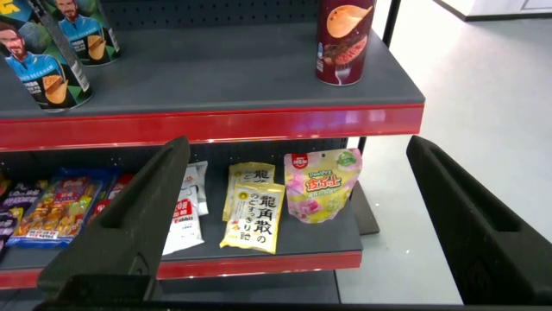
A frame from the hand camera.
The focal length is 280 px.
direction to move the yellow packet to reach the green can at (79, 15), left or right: left
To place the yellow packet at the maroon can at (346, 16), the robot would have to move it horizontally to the right in the image.
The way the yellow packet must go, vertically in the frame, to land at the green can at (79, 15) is up.
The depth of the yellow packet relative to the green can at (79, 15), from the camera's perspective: farther.
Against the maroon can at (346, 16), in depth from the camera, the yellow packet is farther.
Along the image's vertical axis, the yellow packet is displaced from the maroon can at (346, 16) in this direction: down.
